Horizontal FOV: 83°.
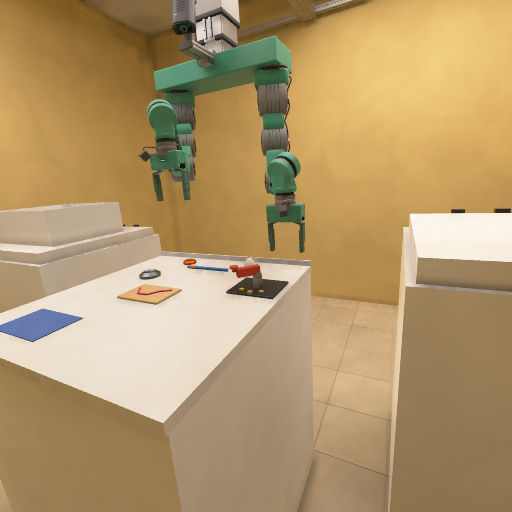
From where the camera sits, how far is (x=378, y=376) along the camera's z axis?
5.713 feet

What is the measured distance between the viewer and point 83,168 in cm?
246.9

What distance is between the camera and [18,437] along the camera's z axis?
0.683m

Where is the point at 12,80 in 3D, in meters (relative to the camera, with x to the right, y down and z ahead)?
(-1.676, -1.208, 1.992)

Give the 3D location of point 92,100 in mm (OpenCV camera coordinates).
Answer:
(-1417, -1348, 2508)

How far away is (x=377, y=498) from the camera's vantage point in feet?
3.586

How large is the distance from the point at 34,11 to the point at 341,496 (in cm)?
344.4

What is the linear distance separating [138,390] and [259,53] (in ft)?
3.835

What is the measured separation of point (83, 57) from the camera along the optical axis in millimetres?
2419

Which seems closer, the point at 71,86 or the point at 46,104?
the point at 46,104

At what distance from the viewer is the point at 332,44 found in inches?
91.47

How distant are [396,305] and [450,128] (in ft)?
4.876

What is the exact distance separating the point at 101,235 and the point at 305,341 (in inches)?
48.19

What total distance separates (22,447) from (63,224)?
1002 millimetres

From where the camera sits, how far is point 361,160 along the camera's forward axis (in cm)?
245.0

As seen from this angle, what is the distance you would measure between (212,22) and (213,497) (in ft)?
4.958

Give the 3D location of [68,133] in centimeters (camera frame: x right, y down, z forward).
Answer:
(-151.9, -99.2, 234.3)

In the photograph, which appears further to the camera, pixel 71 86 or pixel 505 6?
pixel 71 86

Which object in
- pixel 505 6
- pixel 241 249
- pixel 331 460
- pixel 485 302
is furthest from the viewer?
pixel 241 249

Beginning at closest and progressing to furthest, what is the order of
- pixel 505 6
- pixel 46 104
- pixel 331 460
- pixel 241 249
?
pixel 331 460 → pixel 505 6 → pixel 46 104 → pixel 241 249

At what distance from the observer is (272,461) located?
0.804m

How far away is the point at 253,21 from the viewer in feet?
8.321

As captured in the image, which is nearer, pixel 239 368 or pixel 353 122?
pixel 239 368
